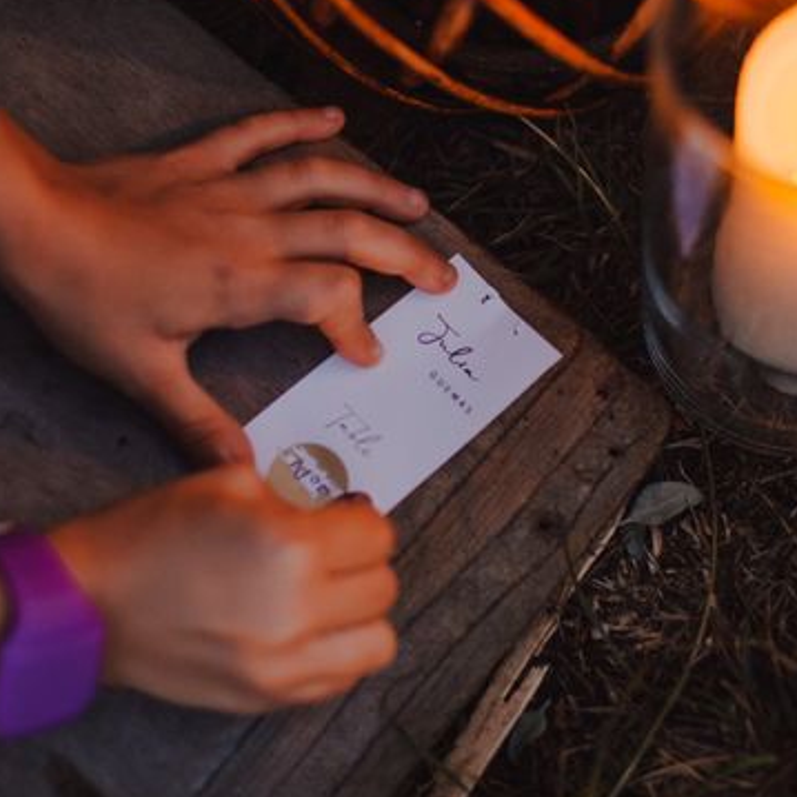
How far are the purple wristband at (41,638) and the small card at (400,398) from each other, in mm? Number only. Answer: 141
Is the purple wristband more than 300 mm from where the picture was taken? Return a boolean. Answer: True
what depth is the small card at (400,398) at
Give it in mm. Number only. Answer: 731
If you measured straight from the spot at pixel (478,507) to the spot at pixel (580,454) with a ruler, what would you get, in mm? Number only. Answer: 36
Camera-to-spot at pixel (456,323) range, in mm? Number only. Answer: 743
